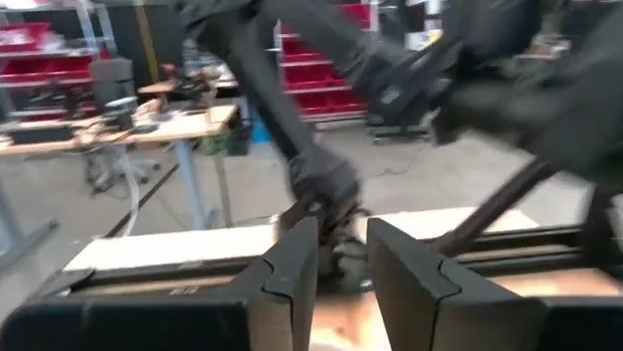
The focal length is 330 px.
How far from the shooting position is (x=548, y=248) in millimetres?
436

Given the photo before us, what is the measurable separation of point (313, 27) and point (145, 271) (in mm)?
383

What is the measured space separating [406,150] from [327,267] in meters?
3.296

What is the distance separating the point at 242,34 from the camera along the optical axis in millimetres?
359

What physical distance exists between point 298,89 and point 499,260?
3808 mm

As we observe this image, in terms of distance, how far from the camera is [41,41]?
3.628 metres

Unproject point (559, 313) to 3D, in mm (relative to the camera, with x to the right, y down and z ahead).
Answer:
(27, 15, 34)

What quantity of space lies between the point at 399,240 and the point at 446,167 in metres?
3.149

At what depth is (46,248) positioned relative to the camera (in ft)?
6.933

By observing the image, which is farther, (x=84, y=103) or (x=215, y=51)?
(x=84, y=103)

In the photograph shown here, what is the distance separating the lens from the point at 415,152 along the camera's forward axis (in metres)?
3.426

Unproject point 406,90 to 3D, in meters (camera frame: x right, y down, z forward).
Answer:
(0.077, -0.070, 0.265)

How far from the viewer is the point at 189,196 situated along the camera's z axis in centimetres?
205.6

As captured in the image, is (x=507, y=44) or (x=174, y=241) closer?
(x=507, y=44)

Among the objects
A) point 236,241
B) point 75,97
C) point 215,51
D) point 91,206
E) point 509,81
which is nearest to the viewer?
point 509,81

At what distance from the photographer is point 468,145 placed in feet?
11.695

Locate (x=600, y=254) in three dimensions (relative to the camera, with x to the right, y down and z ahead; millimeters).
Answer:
(369, 102, 408)

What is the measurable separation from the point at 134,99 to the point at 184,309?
3403mm

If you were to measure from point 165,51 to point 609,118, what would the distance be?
14.683ft

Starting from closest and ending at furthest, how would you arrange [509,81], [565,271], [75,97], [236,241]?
[509,81], [565,271], [236,241], [75,97]

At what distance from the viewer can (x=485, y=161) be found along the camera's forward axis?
3082 millimetres

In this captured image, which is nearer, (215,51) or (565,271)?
(215,51)

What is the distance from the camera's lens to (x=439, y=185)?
2646mm
